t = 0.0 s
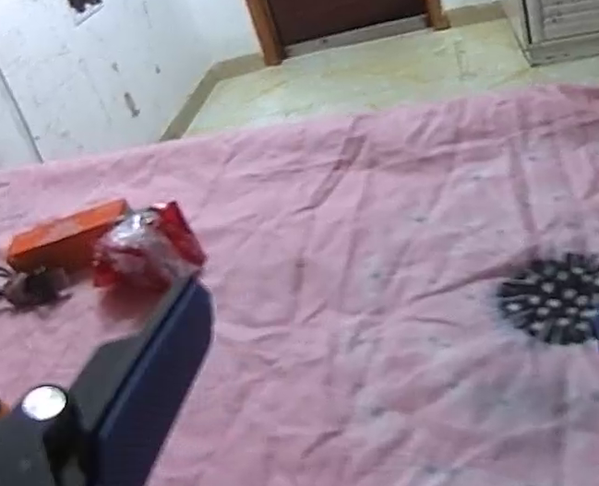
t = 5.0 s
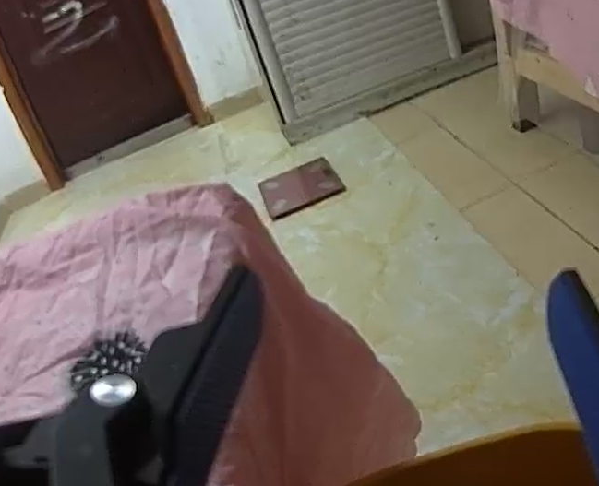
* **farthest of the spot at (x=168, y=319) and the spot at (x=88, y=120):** spot at (x=88, y=120)
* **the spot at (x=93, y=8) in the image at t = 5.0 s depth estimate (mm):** 2414
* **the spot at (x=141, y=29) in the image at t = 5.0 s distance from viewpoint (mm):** 2511
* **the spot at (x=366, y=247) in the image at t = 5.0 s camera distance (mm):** 1555
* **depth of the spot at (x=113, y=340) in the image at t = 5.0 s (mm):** 302
